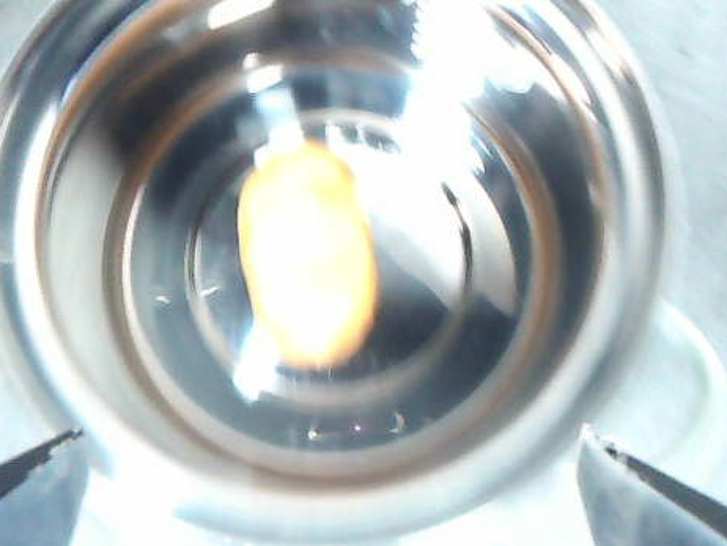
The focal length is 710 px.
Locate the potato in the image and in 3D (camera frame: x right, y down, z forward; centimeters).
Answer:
(307, 257), at (-2.0, -0.6, 25.9)

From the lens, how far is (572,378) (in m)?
0.257

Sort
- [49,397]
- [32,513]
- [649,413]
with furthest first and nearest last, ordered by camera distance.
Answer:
[649,413] > [49,397] > [32,513]

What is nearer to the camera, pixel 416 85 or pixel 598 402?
pixel 598 402

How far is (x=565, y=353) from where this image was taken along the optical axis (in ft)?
0.867

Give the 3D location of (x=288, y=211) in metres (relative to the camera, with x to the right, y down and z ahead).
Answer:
(-0.028, -0.023, 0.263)

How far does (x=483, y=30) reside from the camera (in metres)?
0.292

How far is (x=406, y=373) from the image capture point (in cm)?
32.7

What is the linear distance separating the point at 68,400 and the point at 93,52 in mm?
130

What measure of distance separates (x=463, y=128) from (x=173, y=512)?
0.201 meters

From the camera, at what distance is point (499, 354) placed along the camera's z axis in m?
0.315

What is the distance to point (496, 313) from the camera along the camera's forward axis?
0.324 m

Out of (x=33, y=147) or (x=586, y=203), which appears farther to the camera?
(x=586, y=203)

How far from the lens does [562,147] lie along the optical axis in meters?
0.285

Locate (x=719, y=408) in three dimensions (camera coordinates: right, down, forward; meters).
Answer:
(0.180, 0.069, 0.362)

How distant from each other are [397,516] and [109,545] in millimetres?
184

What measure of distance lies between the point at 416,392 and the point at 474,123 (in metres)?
0.123

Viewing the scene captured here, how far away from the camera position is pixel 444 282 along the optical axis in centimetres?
33.6
